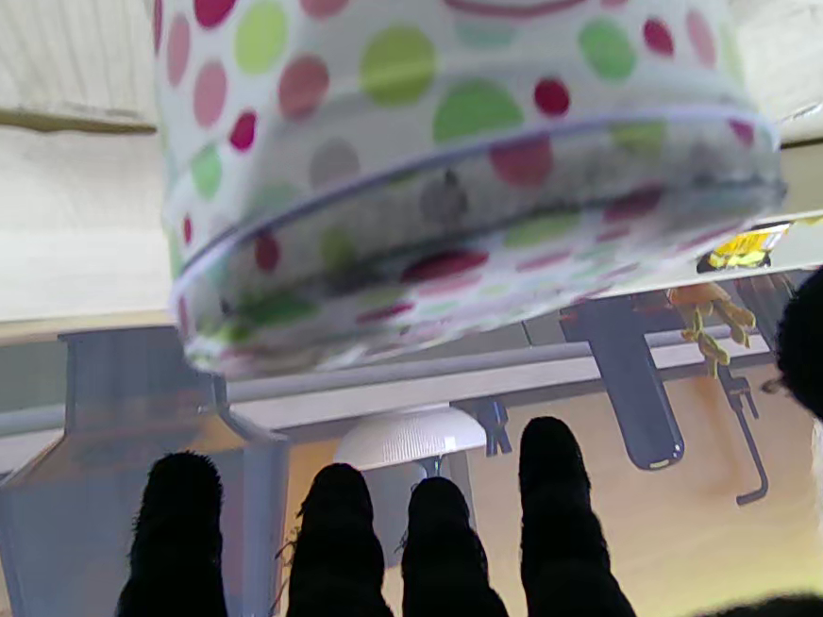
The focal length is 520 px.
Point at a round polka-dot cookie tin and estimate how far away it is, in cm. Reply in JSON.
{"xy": [463, 140], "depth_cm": 6.5}
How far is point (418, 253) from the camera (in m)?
0.067
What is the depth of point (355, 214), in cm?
6.7
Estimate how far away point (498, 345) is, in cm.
55.9
